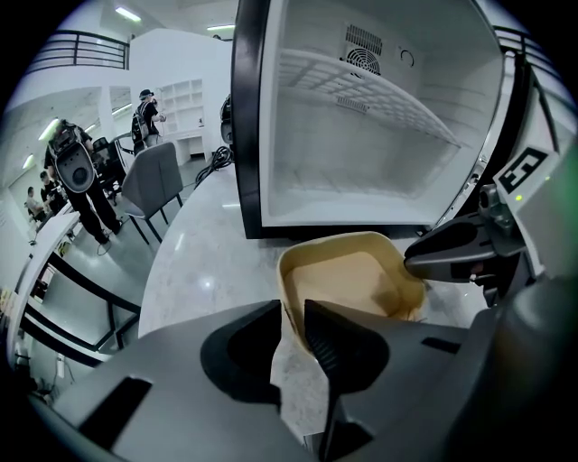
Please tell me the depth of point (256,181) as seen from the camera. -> 11.7 centimetres.
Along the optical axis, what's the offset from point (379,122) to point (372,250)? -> -6.4 centimetres.
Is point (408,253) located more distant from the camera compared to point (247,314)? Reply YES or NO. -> YES.
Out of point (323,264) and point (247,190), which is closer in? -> Point (247,190).
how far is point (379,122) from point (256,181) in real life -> 34.9 centimetres.
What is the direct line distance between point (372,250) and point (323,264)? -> 7.7 centimetres.
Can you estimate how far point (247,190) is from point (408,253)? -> 20.9 centimetres.
